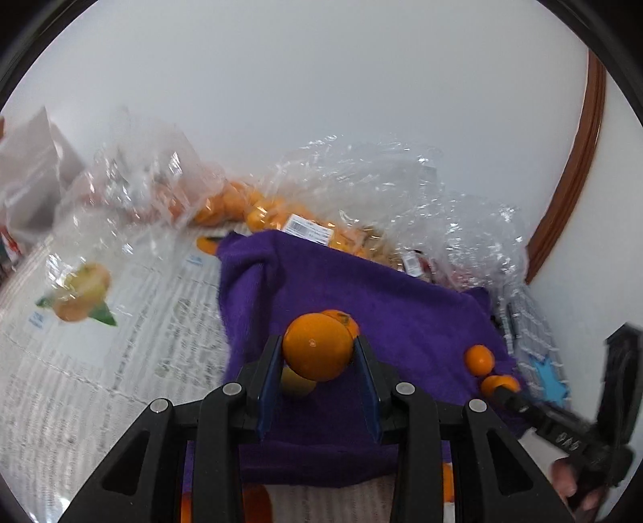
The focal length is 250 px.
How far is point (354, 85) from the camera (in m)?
0.286
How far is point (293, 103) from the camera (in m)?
0.296
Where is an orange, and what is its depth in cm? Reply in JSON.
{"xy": [318, 346], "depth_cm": 10.5}
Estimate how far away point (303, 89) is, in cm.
28.4
